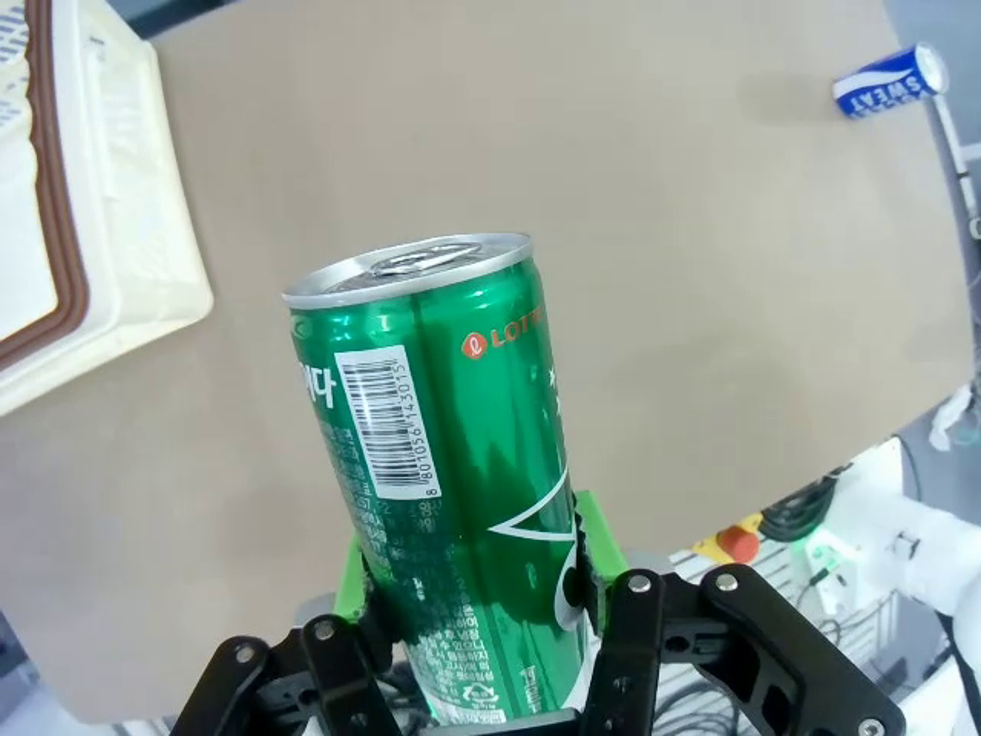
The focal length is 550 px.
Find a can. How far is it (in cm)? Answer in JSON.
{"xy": [420, 338], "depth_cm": 9.7}
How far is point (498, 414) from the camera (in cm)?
10.7
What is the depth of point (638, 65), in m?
0.431
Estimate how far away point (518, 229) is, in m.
0.435
